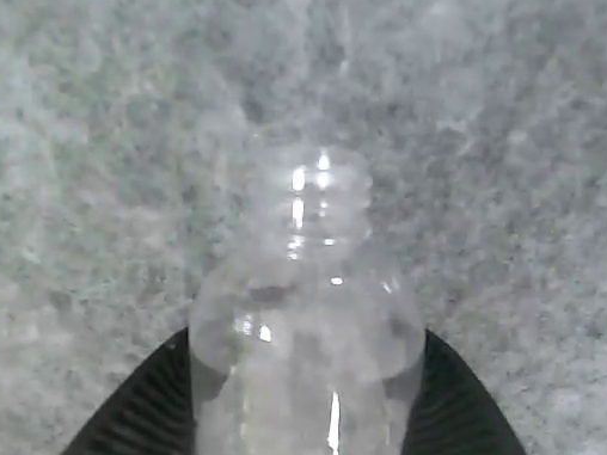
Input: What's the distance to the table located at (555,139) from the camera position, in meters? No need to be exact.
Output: About 0.11 m.
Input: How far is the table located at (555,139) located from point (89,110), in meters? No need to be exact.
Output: About 0.09 m.
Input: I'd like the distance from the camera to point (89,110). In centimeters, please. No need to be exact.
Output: About 10 cm.
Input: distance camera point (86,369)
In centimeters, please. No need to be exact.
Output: About 12 cm.
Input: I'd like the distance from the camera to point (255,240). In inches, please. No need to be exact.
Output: About 4 in.
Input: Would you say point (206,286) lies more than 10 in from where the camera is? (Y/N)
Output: N.
